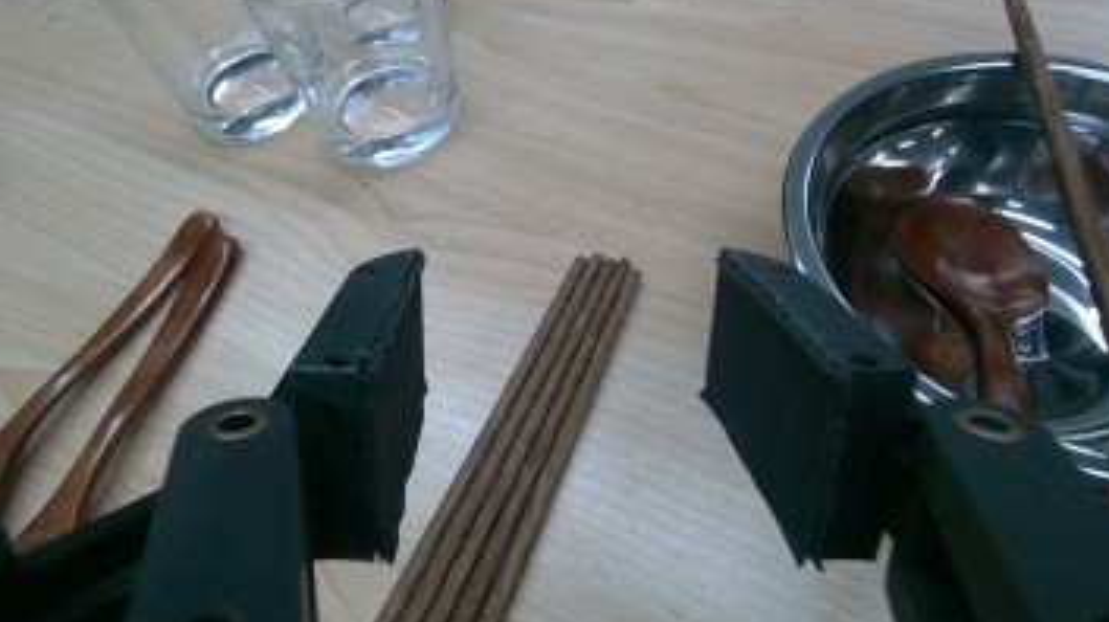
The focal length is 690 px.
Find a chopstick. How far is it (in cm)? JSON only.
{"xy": [460, 579], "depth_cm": 18.6}
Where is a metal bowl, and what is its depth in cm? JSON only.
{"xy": [940, 114], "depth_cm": 21.6}
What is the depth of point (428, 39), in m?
0.256
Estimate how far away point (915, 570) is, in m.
0.067
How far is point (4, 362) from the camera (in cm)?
25.7
